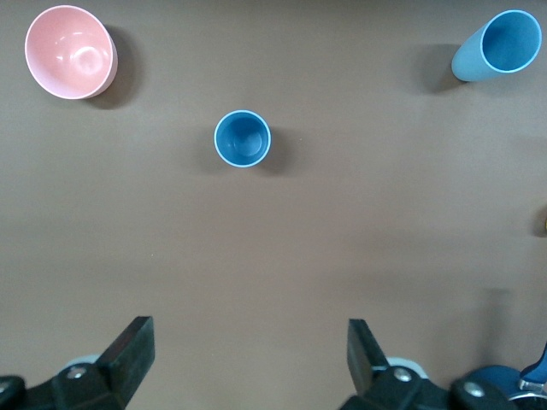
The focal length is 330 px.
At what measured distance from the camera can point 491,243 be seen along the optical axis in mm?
580

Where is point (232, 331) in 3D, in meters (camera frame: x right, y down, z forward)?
(-0.082, 0.236, 0.620)

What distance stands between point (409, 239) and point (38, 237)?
675 mm

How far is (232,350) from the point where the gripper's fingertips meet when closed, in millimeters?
515

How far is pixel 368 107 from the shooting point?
1.808 ft

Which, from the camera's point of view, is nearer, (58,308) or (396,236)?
(396,236)

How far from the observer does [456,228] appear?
577 mm

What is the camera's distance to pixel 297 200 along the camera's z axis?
578 millimetres

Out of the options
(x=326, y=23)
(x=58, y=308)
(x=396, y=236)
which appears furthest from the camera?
(x=58, y=308)

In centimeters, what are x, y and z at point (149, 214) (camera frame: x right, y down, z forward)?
(-22.5, 1.5, 59.0)

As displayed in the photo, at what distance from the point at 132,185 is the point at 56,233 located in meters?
0.17

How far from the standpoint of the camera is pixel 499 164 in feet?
1.83

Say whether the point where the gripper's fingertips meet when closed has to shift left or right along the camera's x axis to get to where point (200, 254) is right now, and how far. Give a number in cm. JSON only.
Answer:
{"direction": "left", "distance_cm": 12.5}

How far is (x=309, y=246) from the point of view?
0.59 m

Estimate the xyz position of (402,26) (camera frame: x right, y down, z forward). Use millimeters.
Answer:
(206, -292, 531)

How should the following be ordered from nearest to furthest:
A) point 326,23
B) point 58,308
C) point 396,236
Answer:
point 326,23 < point 396,236 < point 58,308

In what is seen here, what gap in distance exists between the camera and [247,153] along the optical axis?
0.57 m

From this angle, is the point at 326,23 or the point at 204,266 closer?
the point at 326,23

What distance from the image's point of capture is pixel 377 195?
0.57 m

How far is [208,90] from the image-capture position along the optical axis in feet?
1.82

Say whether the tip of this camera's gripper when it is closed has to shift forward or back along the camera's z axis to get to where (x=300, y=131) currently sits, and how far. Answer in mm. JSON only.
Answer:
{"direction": "forward", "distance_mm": 397}

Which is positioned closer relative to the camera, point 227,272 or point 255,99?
point 255,99

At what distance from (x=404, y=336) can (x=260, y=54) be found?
565mm

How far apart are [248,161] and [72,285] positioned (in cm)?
41.7

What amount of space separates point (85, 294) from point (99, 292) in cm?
2.9

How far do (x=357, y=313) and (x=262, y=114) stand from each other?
0.40 meters

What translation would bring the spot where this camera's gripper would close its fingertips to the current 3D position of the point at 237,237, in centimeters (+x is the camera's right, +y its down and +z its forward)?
(-5.8, -0.5, 42.8)
